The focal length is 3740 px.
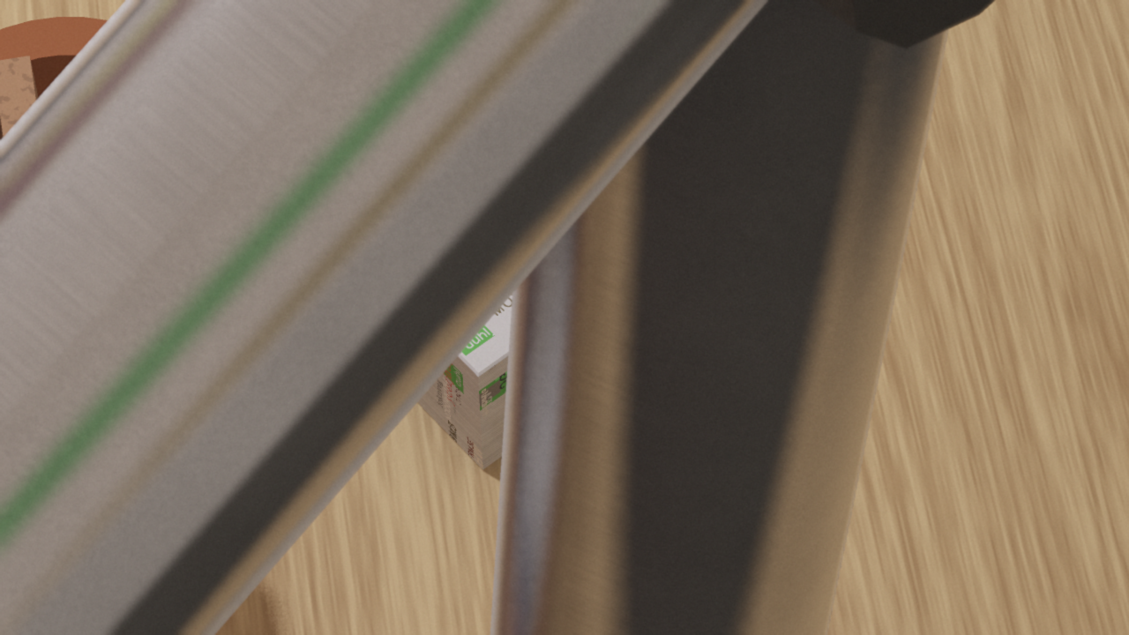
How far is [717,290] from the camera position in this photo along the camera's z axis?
26.40 inches

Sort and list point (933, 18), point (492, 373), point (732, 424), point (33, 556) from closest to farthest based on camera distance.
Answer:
point (33, 556)
point (933, 18)
point (732, 424)
point (492, 373)

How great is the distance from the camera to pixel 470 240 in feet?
1.82

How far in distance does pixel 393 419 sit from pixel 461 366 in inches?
26.96

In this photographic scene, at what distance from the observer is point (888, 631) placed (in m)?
1.27

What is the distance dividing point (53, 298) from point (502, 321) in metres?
0.72

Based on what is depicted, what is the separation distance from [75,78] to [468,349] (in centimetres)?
69.8

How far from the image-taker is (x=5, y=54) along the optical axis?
1.34 m

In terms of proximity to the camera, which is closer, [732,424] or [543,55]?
[543,55]

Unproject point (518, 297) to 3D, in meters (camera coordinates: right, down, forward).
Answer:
(-0.009, -0.004, 0.726)

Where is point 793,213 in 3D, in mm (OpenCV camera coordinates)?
(40, -18, 654)

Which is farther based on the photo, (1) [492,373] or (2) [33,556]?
(1) [492,373]

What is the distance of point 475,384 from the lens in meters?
1.26

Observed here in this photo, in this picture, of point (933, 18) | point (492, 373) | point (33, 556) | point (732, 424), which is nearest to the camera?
point (33, 556)

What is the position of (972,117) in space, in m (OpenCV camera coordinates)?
(0.151, -0.074, 1.384)

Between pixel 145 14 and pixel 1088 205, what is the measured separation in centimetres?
84.2

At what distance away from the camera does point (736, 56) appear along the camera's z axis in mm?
620

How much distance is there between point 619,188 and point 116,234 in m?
0.14

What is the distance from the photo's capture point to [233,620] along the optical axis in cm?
127.0

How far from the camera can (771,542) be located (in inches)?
29.23

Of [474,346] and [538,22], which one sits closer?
[538,22]

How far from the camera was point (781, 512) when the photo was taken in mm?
735

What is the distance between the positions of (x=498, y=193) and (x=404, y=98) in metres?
0.02
